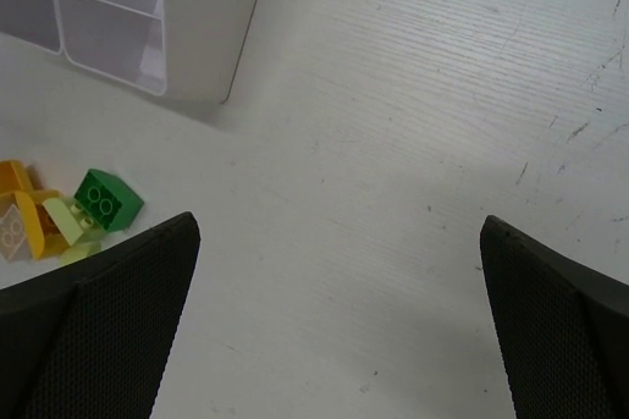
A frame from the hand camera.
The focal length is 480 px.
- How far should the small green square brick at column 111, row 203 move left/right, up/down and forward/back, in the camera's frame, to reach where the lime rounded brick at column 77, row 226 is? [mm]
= left 30, down 19 and forward 1
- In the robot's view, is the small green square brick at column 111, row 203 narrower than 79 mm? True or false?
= True
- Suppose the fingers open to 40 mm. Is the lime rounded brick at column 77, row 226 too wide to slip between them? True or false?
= False
